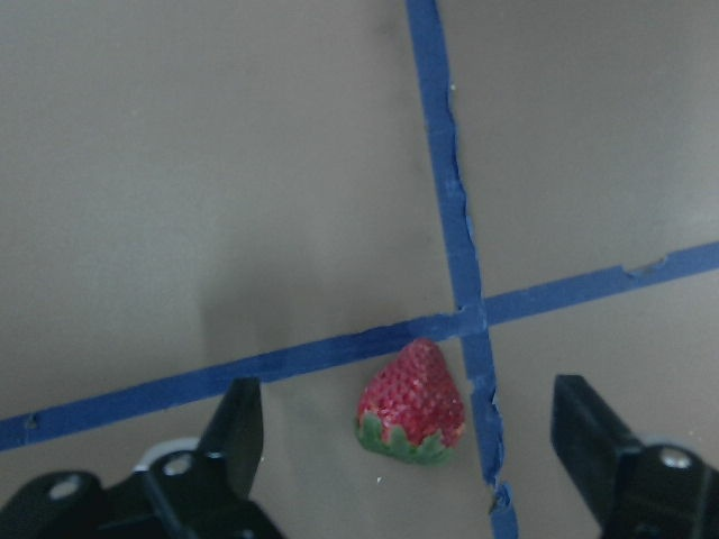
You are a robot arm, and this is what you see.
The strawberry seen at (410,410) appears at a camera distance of 145 mm.
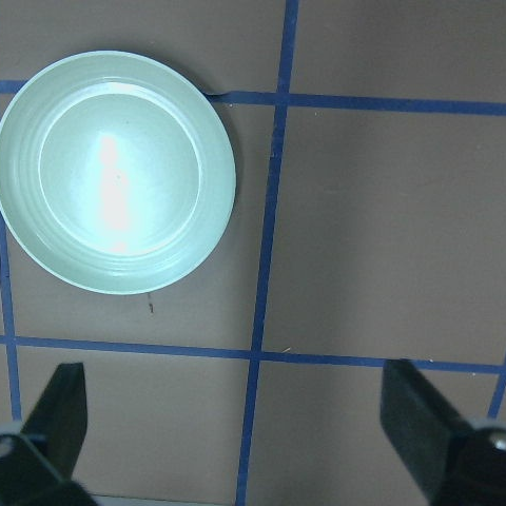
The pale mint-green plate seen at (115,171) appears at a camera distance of 413 mm.
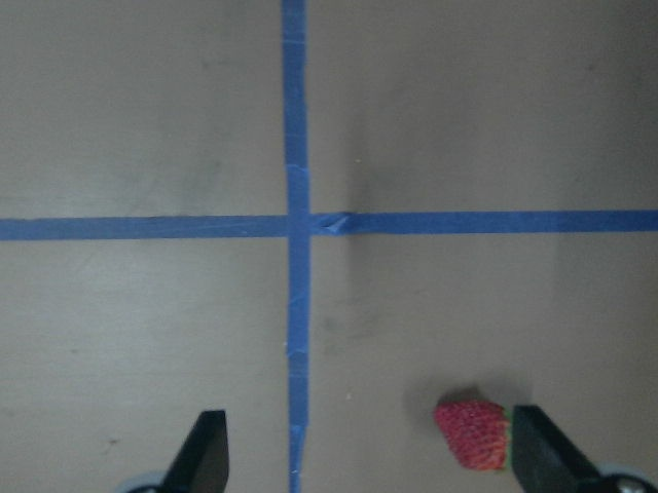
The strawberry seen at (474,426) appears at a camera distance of 213 mm.
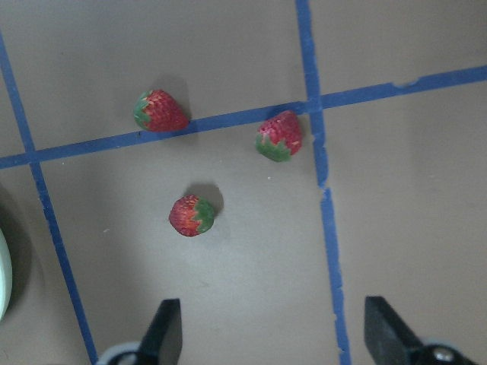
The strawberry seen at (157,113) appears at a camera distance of 245 mm.
